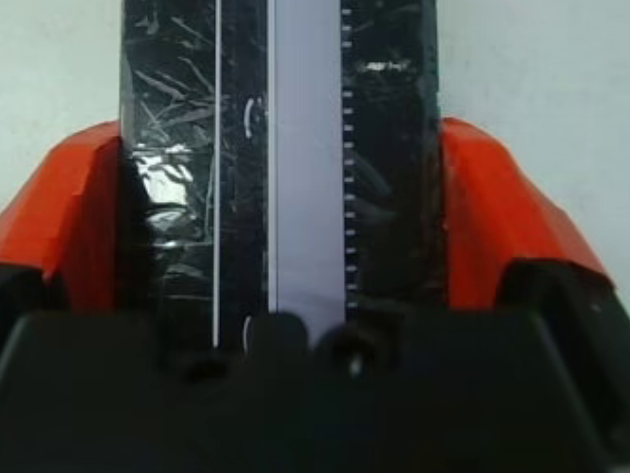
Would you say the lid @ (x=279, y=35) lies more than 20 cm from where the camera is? Nope
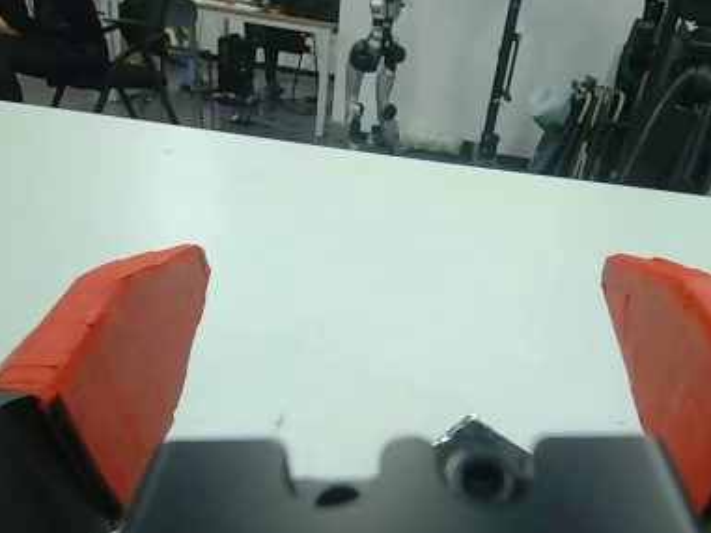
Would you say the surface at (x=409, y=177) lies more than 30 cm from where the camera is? Yep
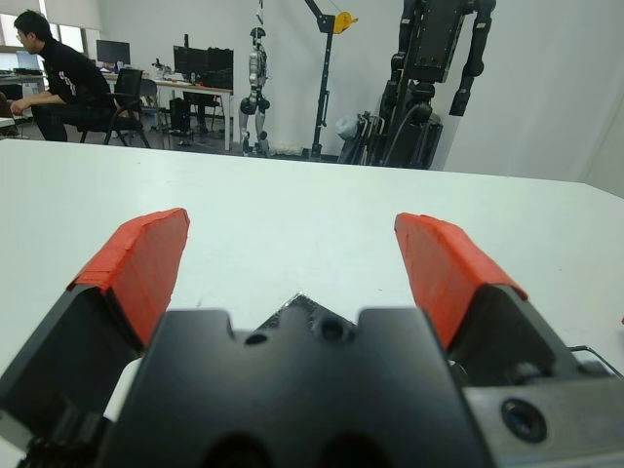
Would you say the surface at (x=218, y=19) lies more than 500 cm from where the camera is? Nope
